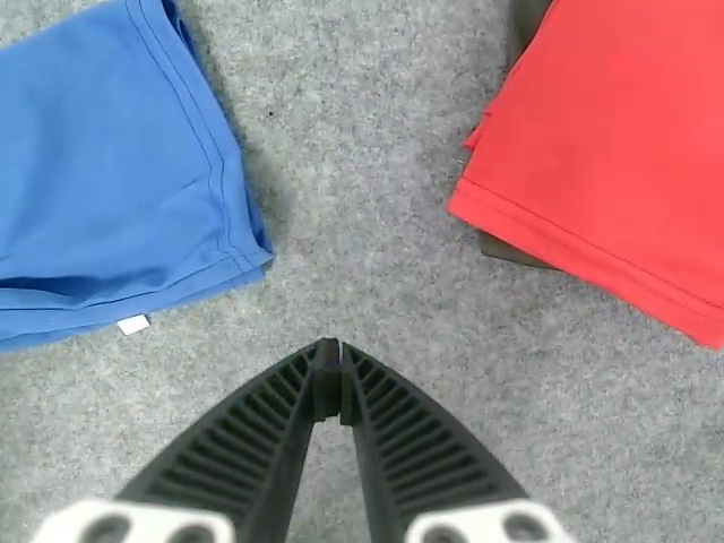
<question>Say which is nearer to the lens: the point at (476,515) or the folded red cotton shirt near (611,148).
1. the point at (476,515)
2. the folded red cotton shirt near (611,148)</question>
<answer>1. the point at (476,515)</answer>
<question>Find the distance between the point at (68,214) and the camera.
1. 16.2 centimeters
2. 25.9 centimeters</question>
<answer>2. 25.9 centimeters</answer>
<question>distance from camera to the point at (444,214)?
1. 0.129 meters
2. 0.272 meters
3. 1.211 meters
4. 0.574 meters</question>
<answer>2. 0.272 meters</answer>
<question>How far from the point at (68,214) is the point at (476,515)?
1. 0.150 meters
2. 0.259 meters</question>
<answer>2. 0.259 meters</answer>
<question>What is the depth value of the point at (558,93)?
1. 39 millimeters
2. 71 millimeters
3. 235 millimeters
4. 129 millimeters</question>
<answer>3. 235 millimeters</answer>
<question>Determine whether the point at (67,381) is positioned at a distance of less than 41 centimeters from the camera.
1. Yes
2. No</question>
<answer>1. Yes</answer>
